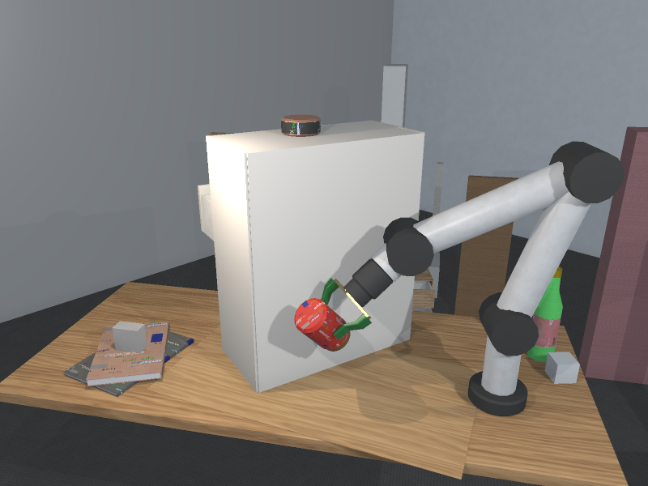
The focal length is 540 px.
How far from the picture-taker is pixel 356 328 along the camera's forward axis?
105.7 cm

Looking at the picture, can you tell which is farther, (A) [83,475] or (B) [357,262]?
(A) [83,475]

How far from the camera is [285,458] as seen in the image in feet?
6.779

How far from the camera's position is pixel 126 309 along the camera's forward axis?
151.5 centimetres

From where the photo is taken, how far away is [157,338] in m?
1.325

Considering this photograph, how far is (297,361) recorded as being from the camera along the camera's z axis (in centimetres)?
119.8

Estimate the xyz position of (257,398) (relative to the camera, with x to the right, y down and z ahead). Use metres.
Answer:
(-0.143, 0.331, 1.152)

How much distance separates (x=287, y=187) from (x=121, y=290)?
0.836 meters

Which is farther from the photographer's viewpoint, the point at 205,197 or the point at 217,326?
the point at 217,326

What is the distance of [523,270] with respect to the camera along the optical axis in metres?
1.020

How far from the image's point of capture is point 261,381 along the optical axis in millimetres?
1162

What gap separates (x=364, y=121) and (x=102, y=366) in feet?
2.746

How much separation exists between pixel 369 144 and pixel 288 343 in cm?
45.7

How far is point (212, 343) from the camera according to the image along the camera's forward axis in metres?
1.350

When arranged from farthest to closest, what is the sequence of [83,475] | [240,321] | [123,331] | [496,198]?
[83,475] → [123,331] → [240,321] → [496,198]

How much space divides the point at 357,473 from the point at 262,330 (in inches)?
44.56

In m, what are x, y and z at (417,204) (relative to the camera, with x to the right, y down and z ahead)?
(0.215, -0.088, 1.238)

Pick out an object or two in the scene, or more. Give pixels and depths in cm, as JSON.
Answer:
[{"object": "box", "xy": [130, 336], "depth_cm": 125.2}, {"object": "cube", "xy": [562, 368], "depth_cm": 118.9}, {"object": "bottle", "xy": [547, 320], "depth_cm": 124.2}, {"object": "jar", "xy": [320, 324], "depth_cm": 102.9}]
